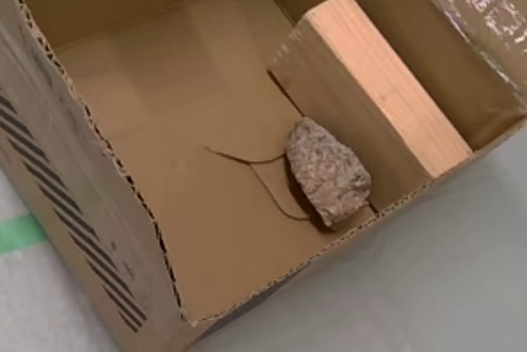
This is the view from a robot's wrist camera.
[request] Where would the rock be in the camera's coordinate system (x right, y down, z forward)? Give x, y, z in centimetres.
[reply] [9.6, -6.5, 43.0]
